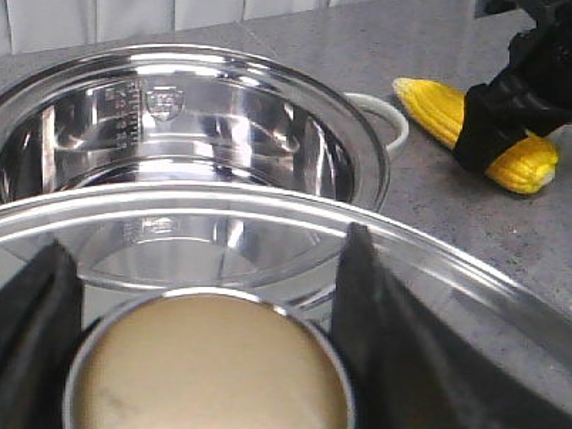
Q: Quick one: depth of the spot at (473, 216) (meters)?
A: 0.586 m
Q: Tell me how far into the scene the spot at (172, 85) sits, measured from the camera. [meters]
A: 0.481 m
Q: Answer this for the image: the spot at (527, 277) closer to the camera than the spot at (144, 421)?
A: No
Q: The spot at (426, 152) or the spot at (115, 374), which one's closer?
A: The spot at (115, 374)
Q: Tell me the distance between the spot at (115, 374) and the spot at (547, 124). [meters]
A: 0.535 m
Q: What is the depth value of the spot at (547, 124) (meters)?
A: 0.568 m
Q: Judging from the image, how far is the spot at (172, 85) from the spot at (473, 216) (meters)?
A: 0.268 m
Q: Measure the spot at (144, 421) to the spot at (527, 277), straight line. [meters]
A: 0.486 m
